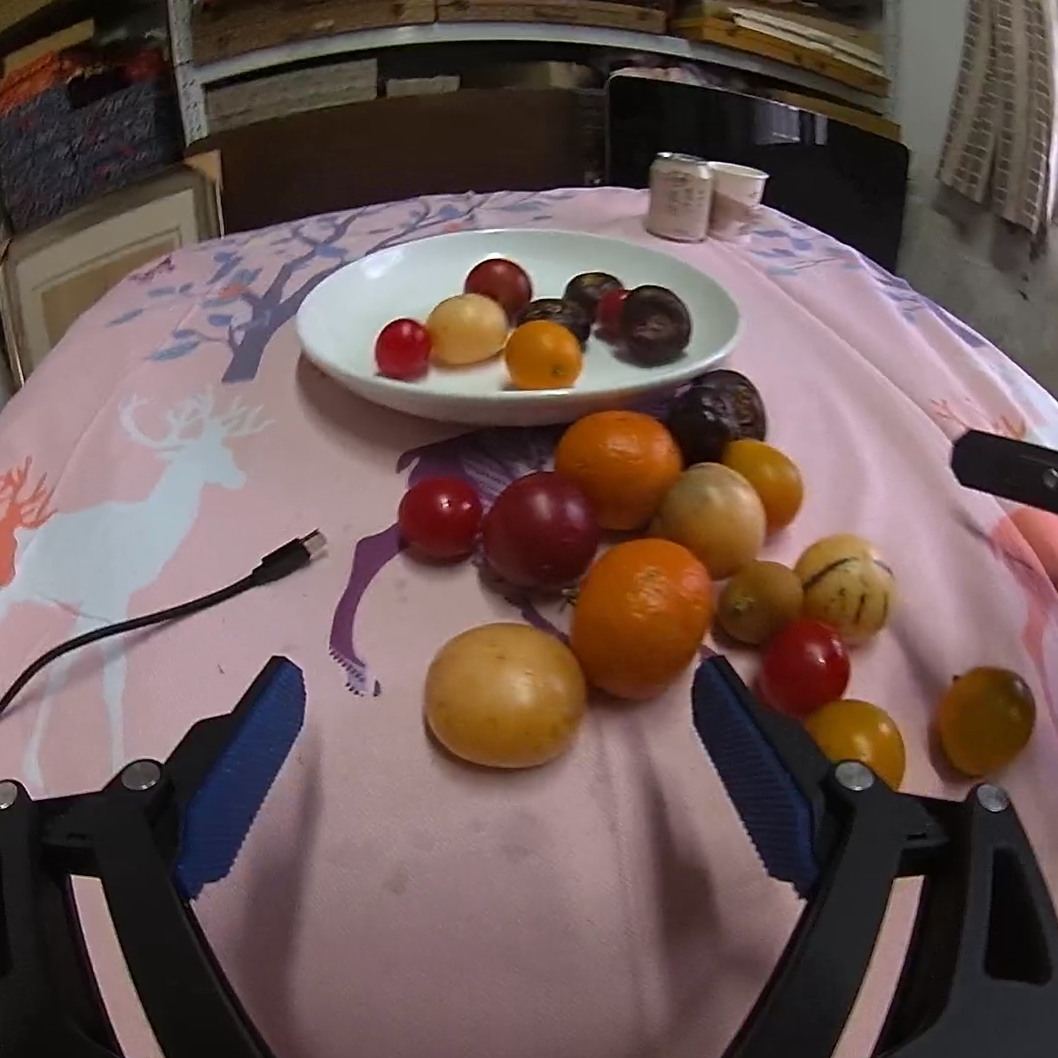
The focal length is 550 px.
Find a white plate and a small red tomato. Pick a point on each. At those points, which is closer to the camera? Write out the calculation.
White plate: pixel (408, 278), depth: about 35.6 cm
Small red tomato: pixel (438, 514), depth: about 18.6 cm
Depths: 18.6 < 35.6
Closer to the camera: small red tomato
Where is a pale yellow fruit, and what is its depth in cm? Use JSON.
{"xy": [467, 326], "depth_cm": 26.4}
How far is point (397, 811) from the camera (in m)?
0.133
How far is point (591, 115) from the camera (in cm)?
98.6
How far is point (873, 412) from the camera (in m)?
0.264
